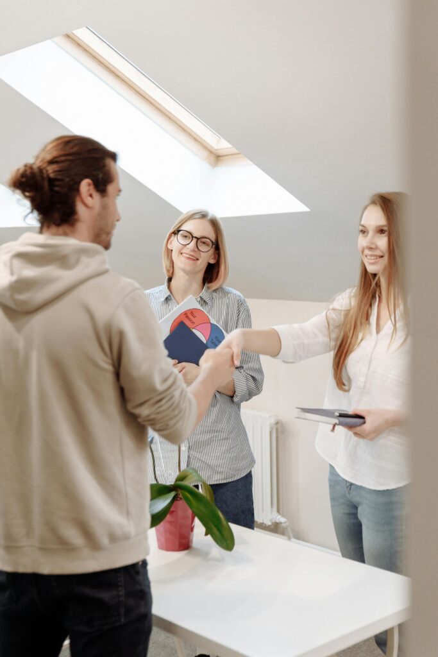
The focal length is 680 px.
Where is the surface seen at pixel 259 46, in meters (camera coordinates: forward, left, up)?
(2.03, -0.12, 0.84)

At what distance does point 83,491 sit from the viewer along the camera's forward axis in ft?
3.47

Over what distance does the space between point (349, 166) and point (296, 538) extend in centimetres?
229

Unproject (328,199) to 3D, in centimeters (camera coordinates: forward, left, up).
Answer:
(263, -42, 50)

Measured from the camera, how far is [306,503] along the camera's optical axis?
3.79m

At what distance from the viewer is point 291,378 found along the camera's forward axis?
3.81 metres

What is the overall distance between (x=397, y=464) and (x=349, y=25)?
3.84ft

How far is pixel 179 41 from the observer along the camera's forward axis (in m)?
2.11

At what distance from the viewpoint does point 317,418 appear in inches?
64.6

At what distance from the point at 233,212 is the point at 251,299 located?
969 mm

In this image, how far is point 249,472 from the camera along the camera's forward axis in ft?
7.23

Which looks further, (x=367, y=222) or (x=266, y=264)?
(x=266, y=264)

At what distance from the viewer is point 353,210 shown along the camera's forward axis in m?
2.62

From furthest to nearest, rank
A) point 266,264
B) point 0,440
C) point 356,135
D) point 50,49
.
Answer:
point 266,264 > point 50,49 > point 356,135 > point 0,440

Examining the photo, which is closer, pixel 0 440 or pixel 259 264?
pixel 0 440

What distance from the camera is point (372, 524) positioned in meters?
1.77

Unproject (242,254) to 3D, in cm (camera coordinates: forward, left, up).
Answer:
(336, -12, 37)

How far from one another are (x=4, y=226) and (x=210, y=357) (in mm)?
2557

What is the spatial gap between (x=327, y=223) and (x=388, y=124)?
0.69 m

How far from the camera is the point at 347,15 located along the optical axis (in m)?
1.79

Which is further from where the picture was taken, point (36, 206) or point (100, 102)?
point (100, 102)

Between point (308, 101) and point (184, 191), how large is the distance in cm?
110

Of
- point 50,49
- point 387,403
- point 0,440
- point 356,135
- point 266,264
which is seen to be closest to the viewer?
point 0,440
